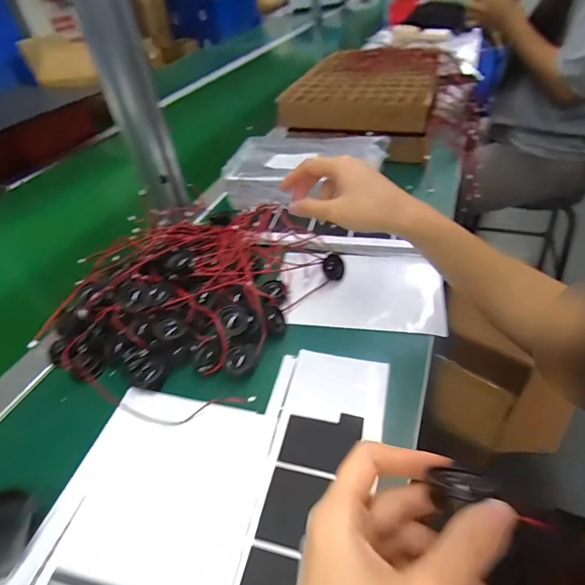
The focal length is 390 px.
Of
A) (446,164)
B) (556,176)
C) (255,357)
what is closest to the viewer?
(255,357)

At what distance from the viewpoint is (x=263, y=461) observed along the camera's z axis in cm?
29.8

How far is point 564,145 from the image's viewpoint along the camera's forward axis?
0.948 m

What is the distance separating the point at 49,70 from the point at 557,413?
140.1 centimetres

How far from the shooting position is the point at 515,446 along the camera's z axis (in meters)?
0.745

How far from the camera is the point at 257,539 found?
0.260 m

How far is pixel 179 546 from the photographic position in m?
0.257

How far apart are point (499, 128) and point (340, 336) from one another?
977 mm

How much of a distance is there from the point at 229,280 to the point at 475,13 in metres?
0.947

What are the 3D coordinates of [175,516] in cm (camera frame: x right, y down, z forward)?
(-8.0, 15.4, 27.0)

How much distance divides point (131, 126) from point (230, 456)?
38.7 centimetres

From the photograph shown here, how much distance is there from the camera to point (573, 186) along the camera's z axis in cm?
104.2

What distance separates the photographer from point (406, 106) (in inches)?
23.00

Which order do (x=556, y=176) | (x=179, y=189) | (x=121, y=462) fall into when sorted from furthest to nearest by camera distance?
1. (x=556, y=176)
2. (x=179, y=189)
3. (x=121, y=462)

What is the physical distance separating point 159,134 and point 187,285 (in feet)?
0.684

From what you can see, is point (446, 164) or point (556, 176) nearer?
point (446, 164)

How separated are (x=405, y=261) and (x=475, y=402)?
470 millimetres

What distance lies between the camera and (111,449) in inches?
12.04

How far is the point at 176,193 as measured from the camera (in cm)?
52.2

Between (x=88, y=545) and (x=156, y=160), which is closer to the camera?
(x=88, y=545)

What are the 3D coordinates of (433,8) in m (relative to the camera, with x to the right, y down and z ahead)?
(0.550, -1.106, 1.533)

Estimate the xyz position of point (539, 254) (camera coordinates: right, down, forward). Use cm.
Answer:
(95.9, -14.7, 152.6)

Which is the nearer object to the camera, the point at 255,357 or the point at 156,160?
the point at 255,357
